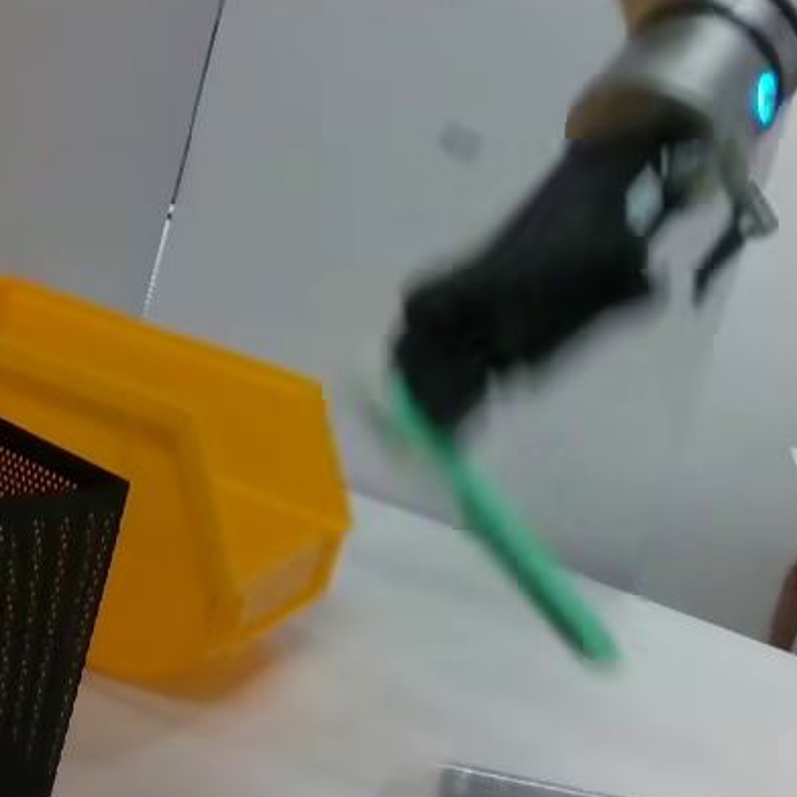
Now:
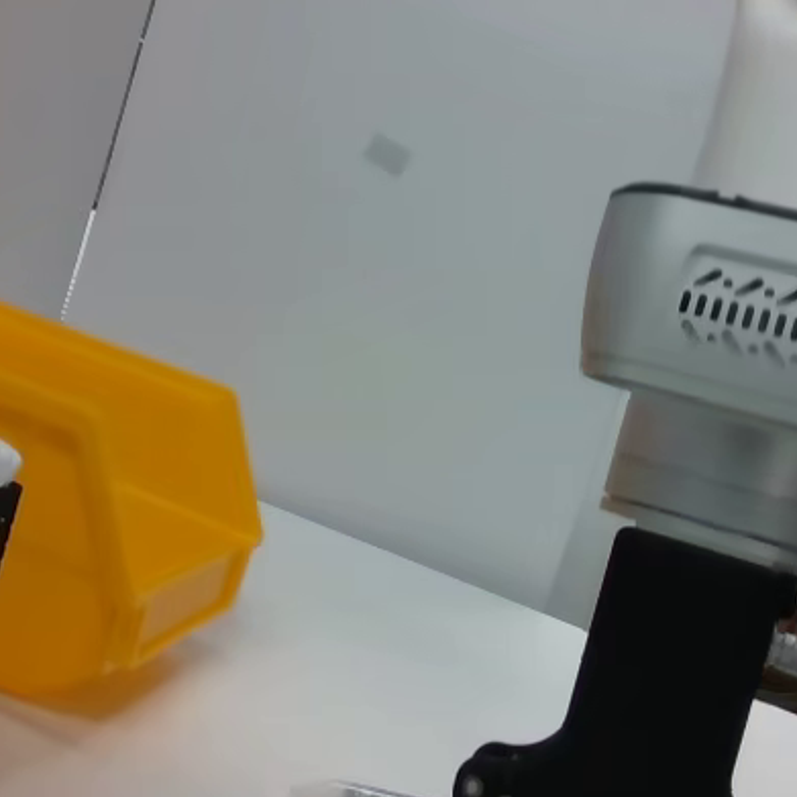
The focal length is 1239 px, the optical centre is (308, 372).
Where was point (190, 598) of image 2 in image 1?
[287, 585]
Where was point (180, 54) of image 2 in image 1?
[254, 52]
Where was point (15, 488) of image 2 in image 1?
[123, 484]
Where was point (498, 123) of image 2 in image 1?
[573, 105]
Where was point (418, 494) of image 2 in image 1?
[504, 478]
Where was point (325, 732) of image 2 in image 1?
[422, 713]
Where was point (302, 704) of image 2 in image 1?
[399, 686]
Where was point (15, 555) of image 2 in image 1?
[120, 547]
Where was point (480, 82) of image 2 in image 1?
[553, 65]
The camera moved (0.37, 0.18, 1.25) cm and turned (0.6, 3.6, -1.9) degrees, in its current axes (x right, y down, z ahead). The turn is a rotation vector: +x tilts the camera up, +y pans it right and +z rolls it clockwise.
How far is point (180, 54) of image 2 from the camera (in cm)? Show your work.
Match in image 1: (254, 52)
Lens distortion: small
With the camera's turn undone = (254, 52) rotated by (-0.6, -3.6, 1.9) degrees = (186, 62)
Shift in y = 62 - 54 = 8 px, too small to triangulate
Depth ≈ 87.4 cm
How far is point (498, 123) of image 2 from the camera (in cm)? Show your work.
Match in image 1: (573, 105)
Lens distortion: small
With the camera's turn undone = (573, 105) rotated by (-0.6, -3.6, 1.9) degrees = (500, 129)
Shift in y = 129 - 123 = 6 px, too small to triangulate
Depth ≈ 83.0 cm
